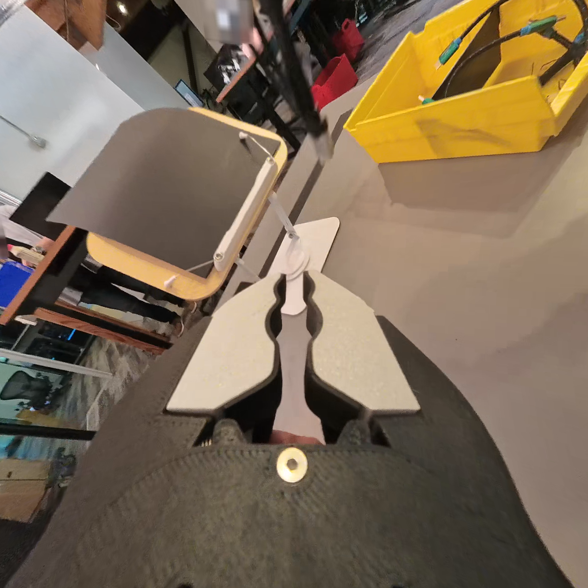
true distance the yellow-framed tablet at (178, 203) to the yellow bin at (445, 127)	416 mm
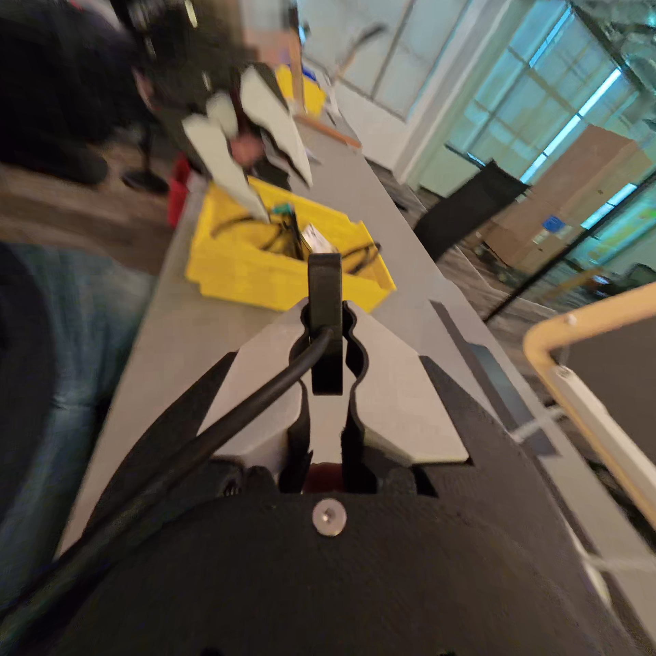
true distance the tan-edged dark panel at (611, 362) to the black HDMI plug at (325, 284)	384 mm
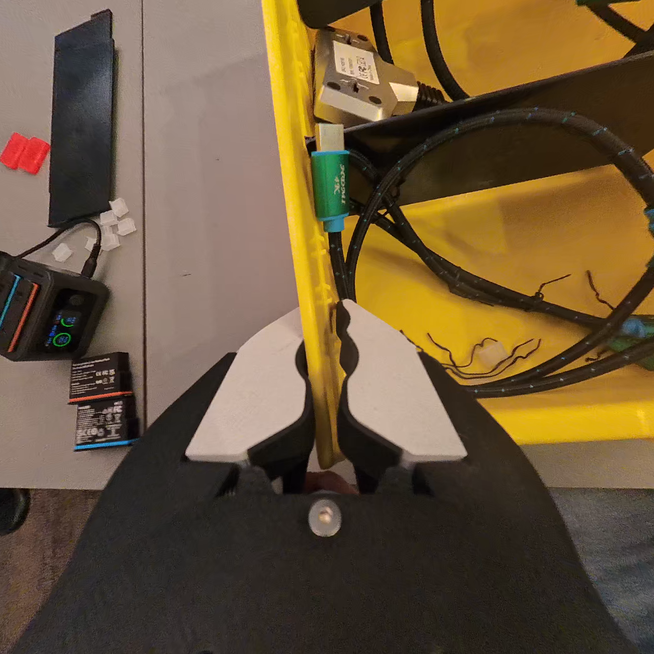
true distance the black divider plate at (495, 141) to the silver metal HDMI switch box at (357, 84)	78 mm
